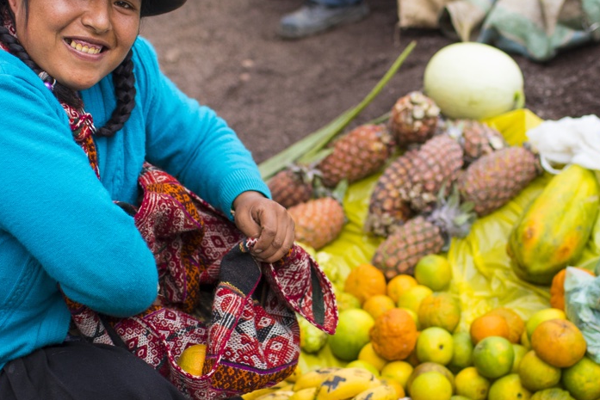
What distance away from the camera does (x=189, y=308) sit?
267 centimetres

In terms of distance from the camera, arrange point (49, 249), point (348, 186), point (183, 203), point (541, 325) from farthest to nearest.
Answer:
point (348, 186) > point (541, 325) > point (183, 203) > point (49, 249)

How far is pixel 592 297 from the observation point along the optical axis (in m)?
3.09

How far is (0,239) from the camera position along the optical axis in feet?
7.03

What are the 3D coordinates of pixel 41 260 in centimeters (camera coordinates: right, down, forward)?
(-60, 14, 206)

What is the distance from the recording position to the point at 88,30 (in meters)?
2.19

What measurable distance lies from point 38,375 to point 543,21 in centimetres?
378

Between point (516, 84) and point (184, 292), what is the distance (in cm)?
243

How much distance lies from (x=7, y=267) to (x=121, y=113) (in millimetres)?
541

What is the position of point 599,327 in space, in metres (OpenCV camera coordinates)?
(1.10, 0.47, 3.07)

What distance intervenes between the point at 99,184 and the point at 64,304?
0.42 metres

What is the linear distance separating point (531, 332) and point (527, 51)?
2360 millimetres

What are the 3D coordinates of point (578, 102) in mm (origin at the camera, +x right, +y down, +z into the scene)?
(1456, -507, 4439)

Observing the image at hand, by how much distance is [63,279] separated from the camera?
82.2 inches

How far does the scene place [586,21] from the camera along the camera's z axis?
4.95 m

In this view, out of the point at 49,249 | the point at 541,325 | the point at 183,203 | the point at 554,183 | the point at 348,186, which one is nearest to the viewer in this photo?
the point at 49,249

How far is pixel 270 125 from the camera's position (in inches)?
205

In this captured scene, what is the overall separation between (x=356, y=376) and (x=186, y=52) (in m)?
3.71

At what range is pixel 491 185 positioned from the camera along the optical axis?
375 centimetres

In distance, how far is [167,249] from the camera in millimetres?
2603

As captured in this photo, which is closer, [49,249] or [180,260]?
[49,249]

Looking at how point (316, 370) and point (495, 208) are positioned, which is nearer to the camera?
point (316, 370)
